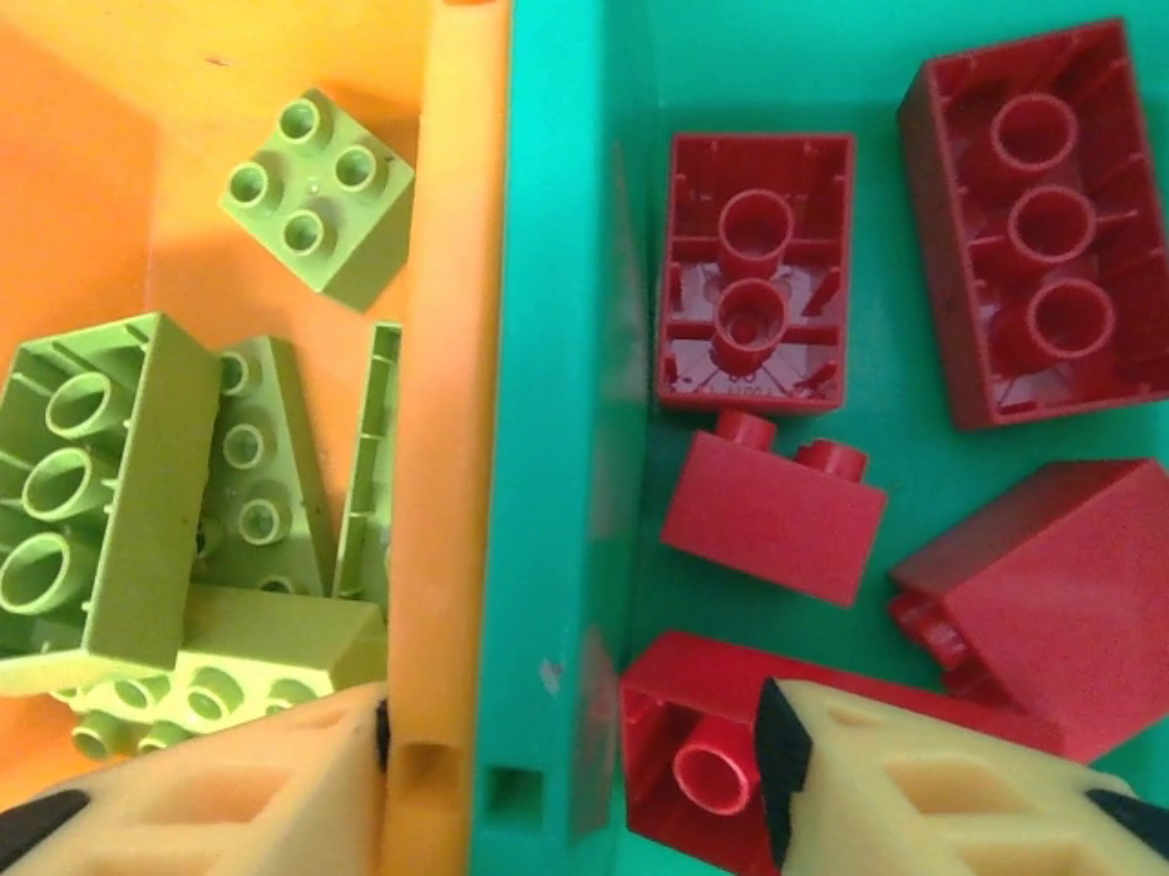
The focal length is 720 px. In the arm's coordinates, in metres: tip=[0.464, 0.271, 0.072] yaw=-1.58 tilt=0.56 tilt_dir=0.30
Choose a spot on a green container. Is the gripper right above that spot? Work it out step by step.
Green container: at (541, 749)
Where the gripper would land: (589, 717)
Error right in the picture ≈ 0.000 m
Error up in the picture ≈ 0.004 m
Picture right, in the arm's axes = (cos(yaw), sin(yaw)) = (cos(-1.58), sin(-1.58)) = (-0.009, -1.000)
Picture up, in the arm's axes = (-sin(yaw), cos(yaw)) = (1.000, -0.009)
Move = error right · picture right + error up · picture up = 0.000 · (-0.009, -1.000) + 0.004 · (1.000, -0.009) = (0.004, 0.000) m
Goal = tip + move = (0.464, 0.271) + (0.004, 0.000) = (0.468, 0.271) m
Length of the move = √(0.004² + 0.000²) = 0.004 m
Lined up (within 0.02 m)? 0.004 < 0.02, so yes
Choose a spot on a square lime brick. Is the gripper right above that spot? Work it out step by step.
Square lime brick: at (322, 196)
Where the gripper would land: (589, 717)
Error right in the picture ≈ -0.064 m
Error up in the picture ≈ 0.092 m
Picture right, in the arm's axes = (cos(yaw), sin(yaw)) = (cos(-1.58), sin(-1.58)) = (-0.009, -1.000)
Picture up, in the arm's axes = (-sin(yaw), cos(yaw)) = (1.000, -0.009)
Move = error right · picture right + error up · picture up = -0.064 · (-0.009, -1.000) + 0.092 · (1.000, -0.009) = (0.093, 0.063) m
Goal = tip + move = (0.464, 0.271) + (0.093, 0.063) = (0.557, 0.334) m
Length of the move = √(0.093² + 0.063²) = 0.112 m
Lined up (within 0.02 m)? 0.112 ≥ 0.02, so no
